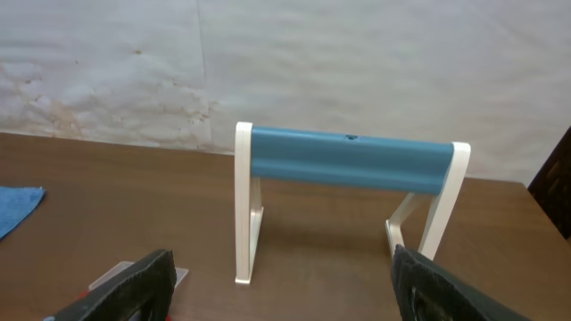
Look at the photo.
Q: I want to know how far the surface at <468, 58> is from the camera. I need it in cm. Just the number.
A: 56.9
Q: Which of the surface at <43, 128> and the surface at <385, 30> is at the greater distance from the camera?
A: surface at <43, 128>
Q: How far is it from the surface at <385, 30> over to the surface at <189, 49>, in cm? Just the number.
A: 39.4
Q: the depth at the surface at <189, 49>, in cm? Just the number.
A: 60.5
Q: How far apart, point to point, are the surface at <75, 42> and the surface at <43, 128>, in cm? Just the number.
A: 29.8
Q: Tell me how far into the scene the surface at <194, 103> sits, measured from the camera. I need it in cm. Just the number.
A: 68.1
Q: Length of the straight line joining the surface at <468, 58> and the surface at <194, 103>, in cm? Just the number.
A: 58.8
